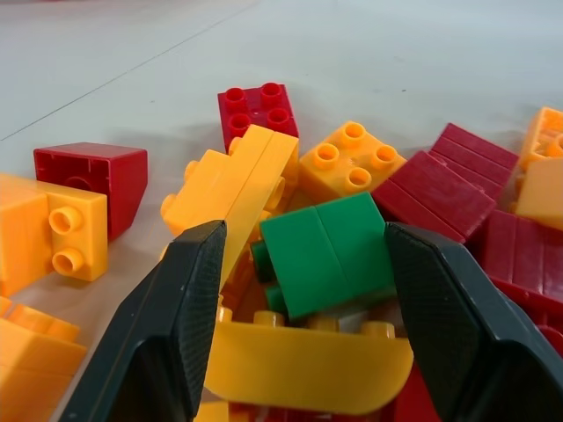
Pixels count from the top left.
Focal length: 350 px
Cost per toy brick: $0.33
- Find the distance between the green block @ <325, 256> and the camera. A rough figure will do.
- 10 cm
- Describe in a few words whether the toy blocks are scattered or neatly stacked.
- Scattered in a loose pile
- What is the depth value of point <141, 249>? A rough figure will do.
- 13 cm
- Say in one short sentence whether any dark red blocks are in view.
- Yes, there are dark red blocks in view.
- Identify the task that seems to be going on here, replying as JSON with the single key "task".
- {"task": "picking up a toy building block from a pile"}
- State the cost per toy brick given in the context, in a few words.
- $0.33 per brick
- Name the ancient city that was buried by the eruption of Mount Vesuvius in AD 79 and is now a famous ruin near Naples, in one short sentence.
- The city was Pompeii.
